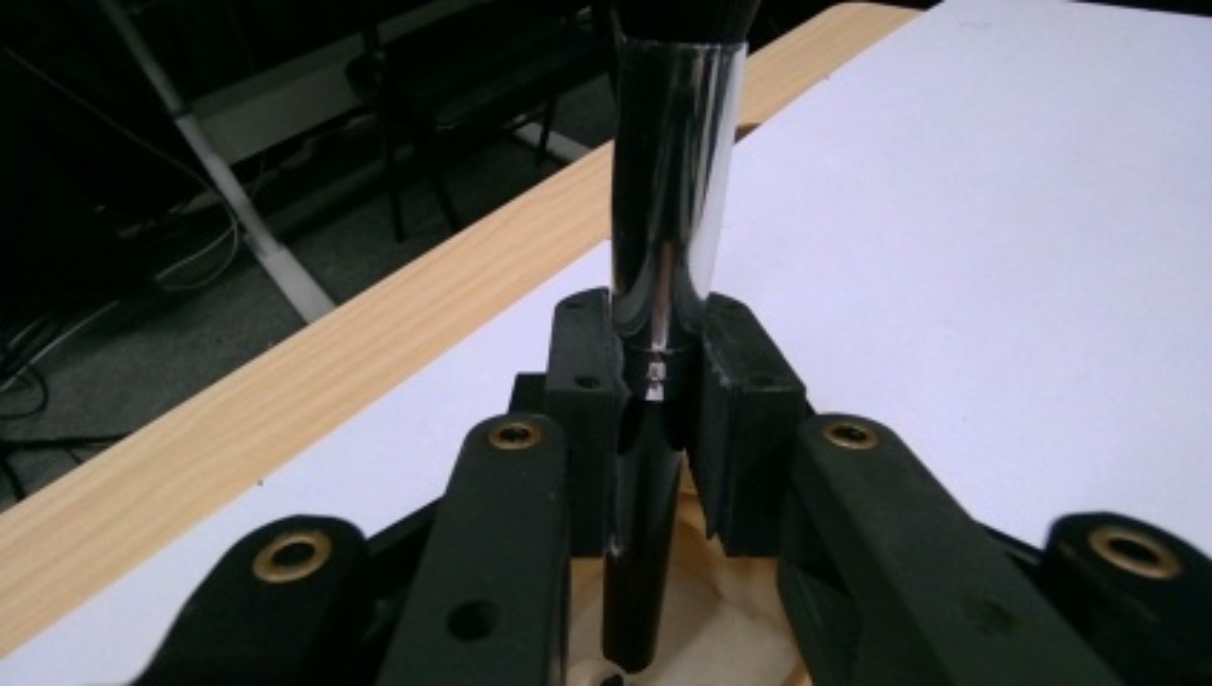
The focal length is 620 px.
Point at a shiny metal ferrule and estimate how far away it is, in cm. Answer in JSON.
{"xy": [678, 78], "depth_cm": 7.2}
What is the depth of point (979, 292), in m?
0.267
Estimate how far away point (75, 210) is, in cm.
123.0
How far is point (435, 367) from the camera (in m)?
0.279
